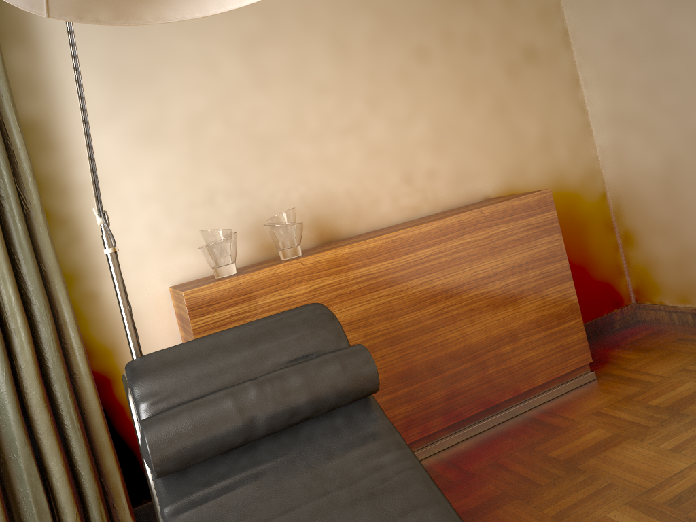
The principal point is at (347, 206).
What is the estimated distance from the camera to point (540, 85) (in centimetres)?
332

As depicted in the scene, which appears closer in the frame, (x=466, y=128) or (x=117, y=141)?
(x=117, y=141)

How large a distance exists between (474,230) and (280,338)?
3.99 ft

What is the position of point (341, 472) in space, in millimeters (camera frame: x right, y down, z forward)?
(-15, 601, 1361)

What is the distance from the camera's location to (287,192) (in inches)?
106

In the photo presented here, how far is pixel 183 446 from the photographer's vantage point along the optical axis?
1.30 metres

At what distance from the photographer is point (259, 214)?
2.64 m

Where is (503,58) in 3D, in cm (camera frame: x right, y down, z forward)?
(84, -80, 323)

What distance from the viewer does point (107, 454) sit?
2.09 m

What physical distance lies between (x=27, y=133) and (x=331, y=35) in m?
1.38

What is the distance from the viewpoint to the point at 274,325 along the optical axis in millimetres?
1644

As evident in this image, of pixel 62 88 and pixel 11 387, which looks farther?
pixel 62 88

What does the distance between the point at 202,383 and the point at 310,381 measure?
0.28 meters

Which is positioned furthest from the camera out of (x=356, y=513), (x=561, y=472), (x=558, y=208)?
(x=558, y=208)

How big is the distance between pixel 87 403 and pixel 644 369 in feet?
7.67

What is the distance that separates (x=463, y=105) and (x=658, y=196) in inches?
44.6

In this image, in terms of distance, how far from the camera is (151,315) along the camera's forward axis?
2434 mm

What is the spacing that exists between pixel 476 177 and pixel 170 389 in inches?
81.1

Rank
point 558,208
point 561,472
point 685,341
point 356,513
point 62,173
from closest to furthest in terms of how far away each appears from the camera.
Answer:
point 356,513
point 561,472
point 62,173
point 685,341
point 558,208

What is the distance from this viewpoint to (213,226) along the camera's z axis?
2.56 metres

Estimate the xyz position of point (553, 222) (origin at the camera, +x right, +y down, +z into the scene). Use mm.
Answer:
(929, 71, 2712)

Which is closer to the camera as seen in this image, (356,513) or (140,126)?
(356,513)

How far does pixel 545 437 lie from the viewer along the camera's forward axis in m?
2.31
